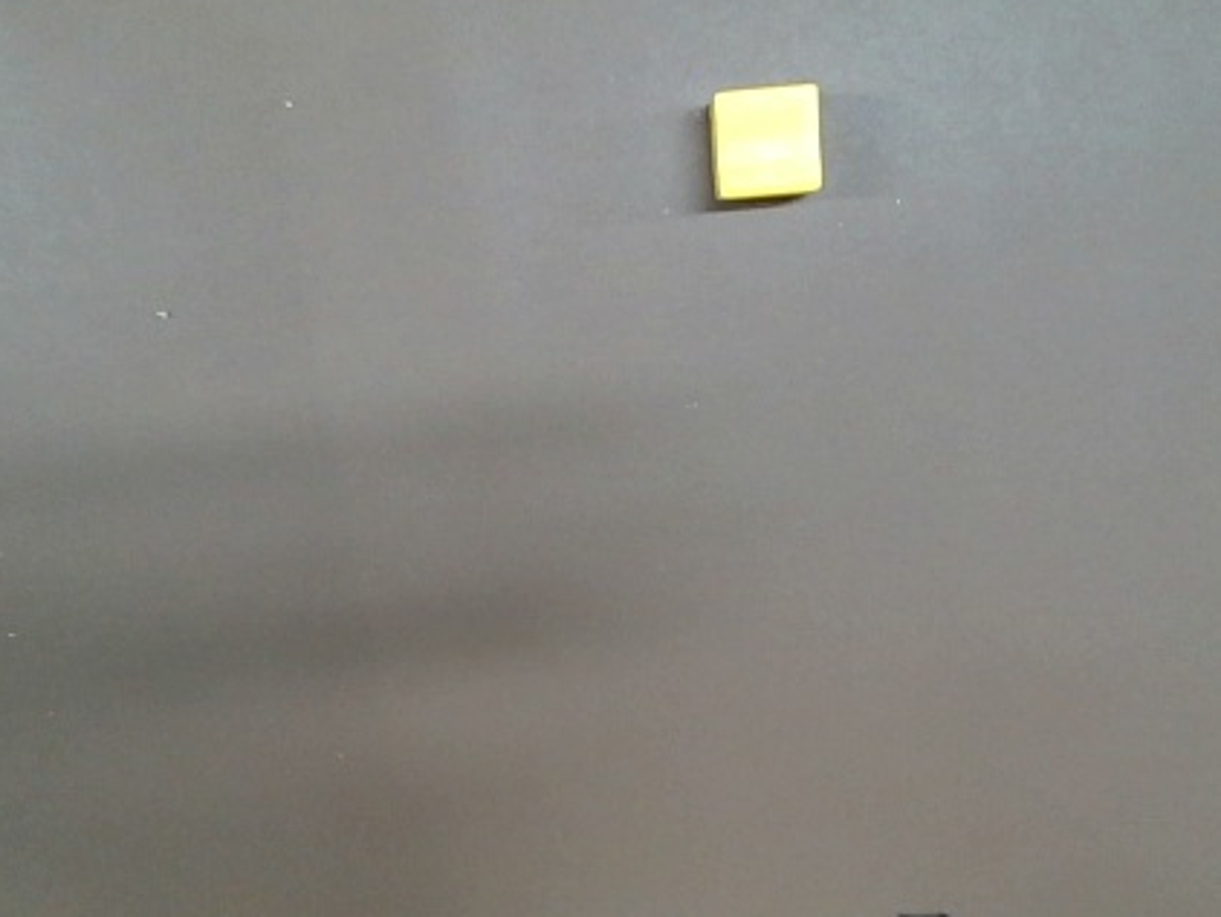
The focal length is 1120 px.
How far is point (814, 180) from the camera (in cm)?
55.9
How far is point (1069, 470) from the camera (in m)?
0.62
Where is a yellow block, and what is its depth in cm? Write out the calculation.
Location: (765, 131)
Edge pixels: (762, 89), (771, 195)
Size in pixels = sqrt((771 - 762)^2 + (195 - 89)^2) = 106 px
Real size ≈ 5.1 cm
Depth = focal length * real size / size in pixels = 1120 * 5.1 / 106 = 53.9 cm
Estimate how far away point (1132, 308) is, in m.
0.59
